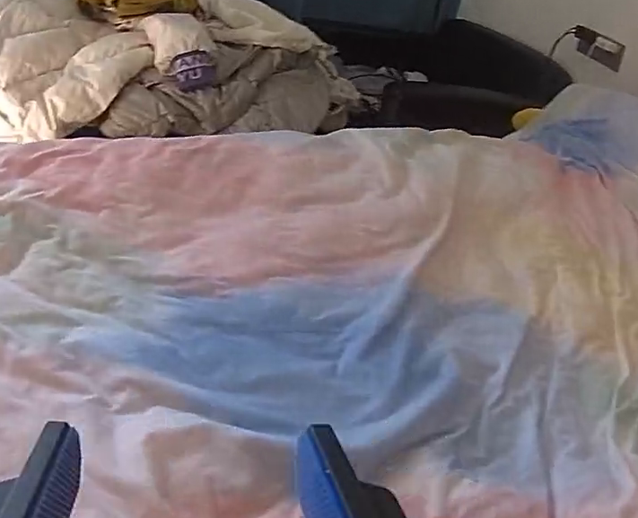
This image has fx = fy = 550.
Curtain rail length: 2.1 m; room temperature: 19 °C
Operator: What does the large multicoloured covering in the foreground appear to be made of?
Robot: It appears to be made of a soft woven fabric, possibly cotton.
Operator: For this image, determine the depth of the rumpled pastel duvet at [186, 312].
Robot: Maybe 46.8 centimeters.
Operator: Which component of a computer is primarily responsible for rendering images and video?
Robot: The graphics processing unit
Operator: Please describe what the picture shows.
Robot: The picture shows two gripper fingers above a wrinkled covering in pink, blue and yellow pastel tones, with a heap of puffy cream material, dark furniture and a wall socket behind it.
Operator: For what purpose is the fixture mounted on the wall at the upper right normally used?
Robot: Supplying electrical power
Operator: How far from point [13, 494] is the rumpled pastel duvet at [186, 312]?
Robot: Roughly 39.6 centimeters in a straight line.
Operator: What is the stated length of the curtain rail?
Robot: 2.1 m
